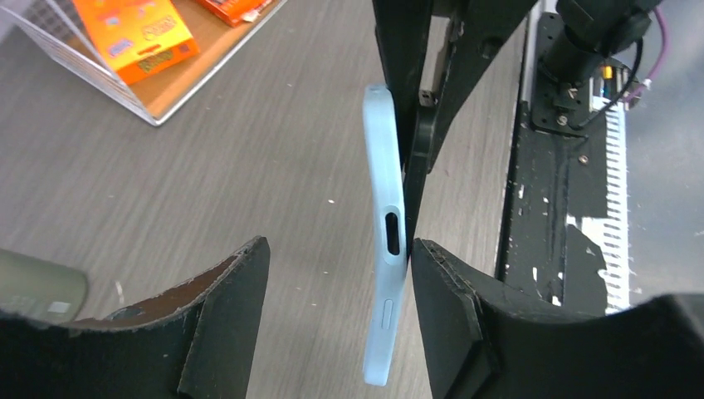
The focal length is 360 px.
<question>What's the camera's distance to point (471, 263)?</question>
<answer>about 38.4 cm</answer>
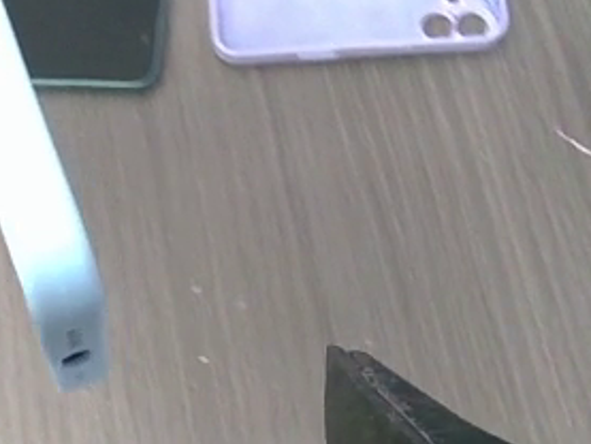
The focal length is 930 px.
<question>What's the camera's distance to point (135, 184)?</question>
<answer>about 46.7 cm</answer>
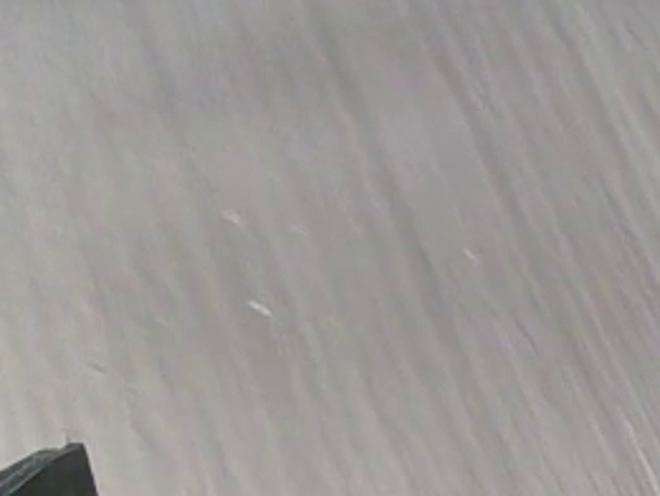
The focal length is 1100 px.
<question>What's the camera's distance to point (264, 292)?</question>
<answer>about 38.4 cm</answer>
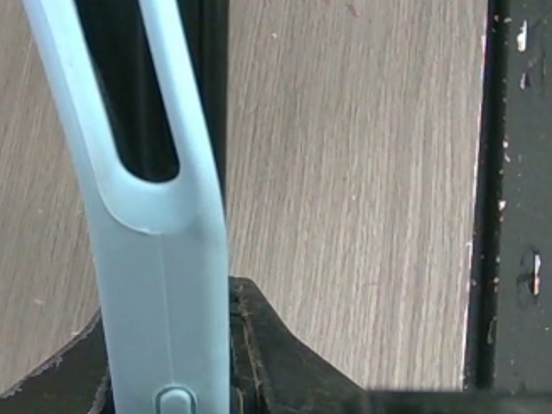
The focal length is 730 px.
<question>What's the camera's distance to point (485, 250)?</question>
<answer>about 35.8 cm</answer>
